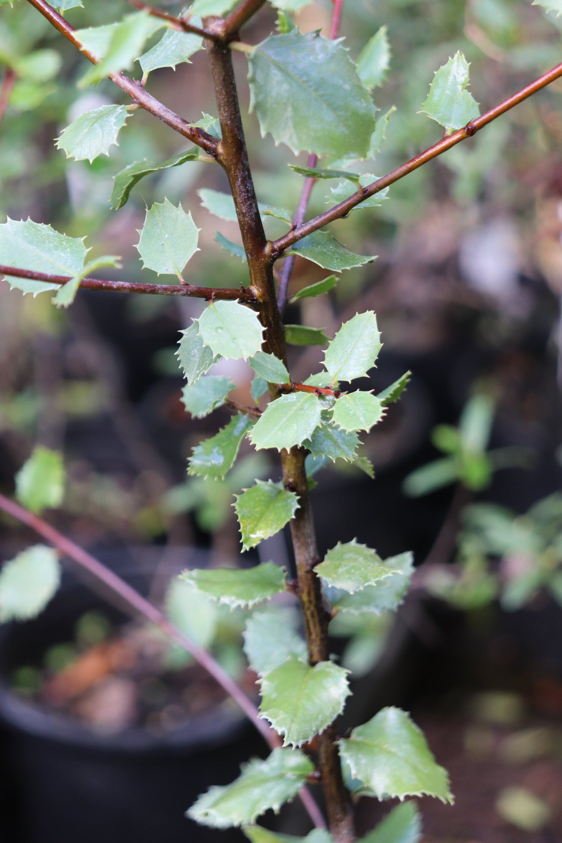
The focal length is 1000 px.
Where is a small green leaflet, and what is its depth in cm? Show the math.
Pixel: (310, 95)
Endpoints: (258, 44), (366, 151)
Apparent span = sqrt((366 - 258)^2 + (151 - 44)^2) = 152 px
Actual span ≈ 2.9 cm
Distance = focal length * actual span / apparent span = 1000 * 2.9 / 152 = 19.1 cm
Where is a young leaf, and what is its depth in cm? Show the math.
Pixel: (254, 791)
Endpoints: (197, 821), (310, 760)
Apparent span = sqrt((310 - 197)^2 + (821 - 760)^2) = 128 px
Actual span ≈ 3.5 cm
Distance = focal length * actual span / apparent span = 1000 * 3.5 / 128 = 27.3 cm
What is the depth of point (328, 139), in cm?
19.3
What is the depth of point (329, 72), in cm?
19.4
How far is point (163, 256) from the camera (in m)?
0.234
